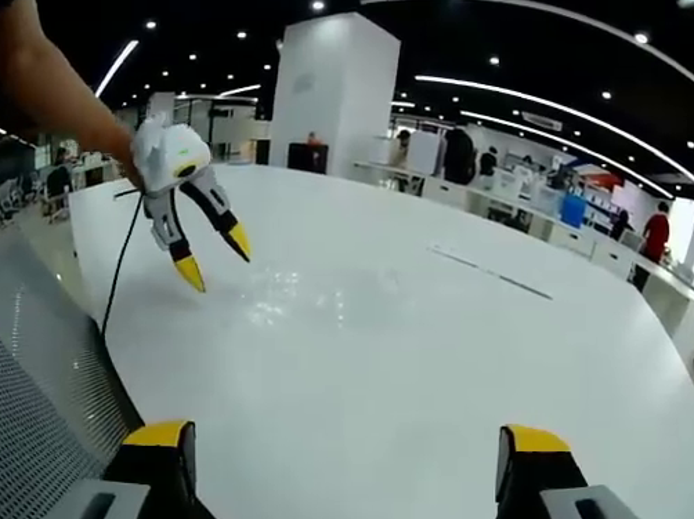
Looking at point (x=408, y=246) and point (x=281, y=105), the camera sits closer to point (x=408, y=246).
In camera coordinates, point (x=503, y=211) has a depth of 395.7 cm.
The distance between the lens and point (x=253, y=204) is 78.4 cm.
